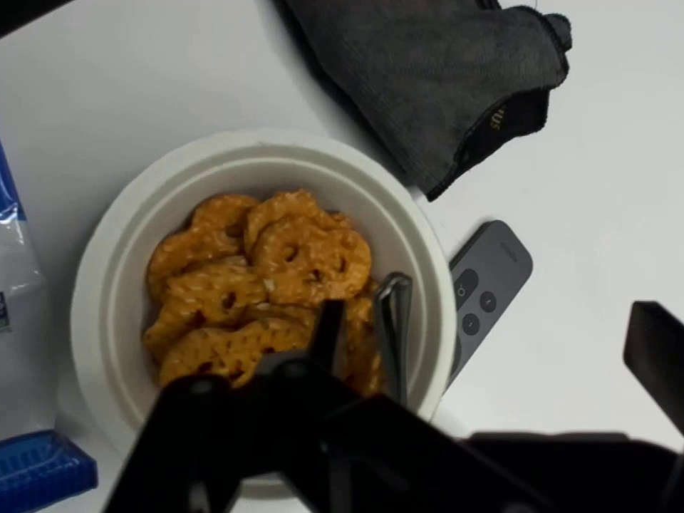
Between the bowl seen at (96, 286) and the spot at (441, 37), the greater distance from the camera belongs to the spot at (441, 37).
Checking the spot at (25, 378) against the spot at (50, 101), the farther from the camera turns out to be the spot at (50, 101).
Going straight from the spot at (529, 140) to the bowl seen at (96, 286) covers 11.4 inches.
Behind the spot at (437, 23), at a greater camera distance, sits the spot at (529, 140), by 2.2 inches.
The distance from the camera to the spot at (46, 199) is 9.2 inches.
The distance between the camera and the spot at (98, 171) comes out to 9.6 inches.
